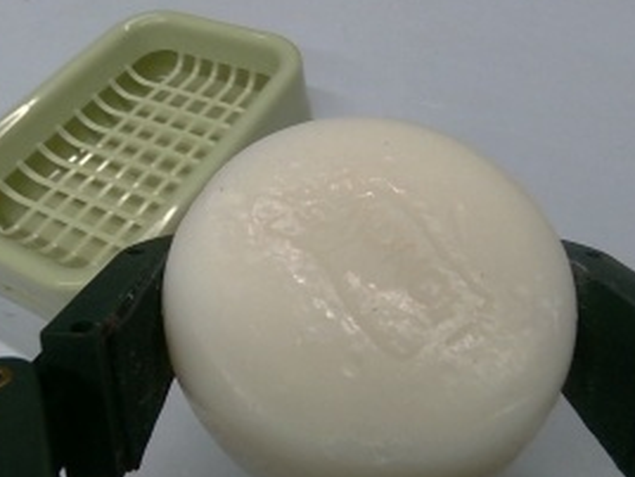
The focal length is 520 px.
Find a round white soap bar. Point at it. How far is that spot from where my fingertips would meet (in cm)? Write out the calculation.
Where the fingertips would meet: at (355, 281), depth ≈ 11.2 cm
Round white soap bar: at (373, 302), depth ≈ 6.9 cm
Forward = object depth - fingertip depth = 6.9 - 11.2 = -4.3 cm
Right of the fingertips ≈ -0.1 cm
Down from the fingertips ≈ 0.0 cm
Straight-line distance = sqrt(forward^2 + right^2 + down^2) = sqrt((-4.3)^2 + (-0.1)^2 + 0.0^2) = 4.3 cm
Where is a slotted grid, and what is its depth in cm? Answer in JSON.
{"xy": [79, 202], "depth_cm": 17.3}
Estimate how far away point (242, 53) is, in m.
0.194
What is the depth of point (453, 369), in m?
0.066
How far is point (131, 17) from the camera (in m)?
0.204
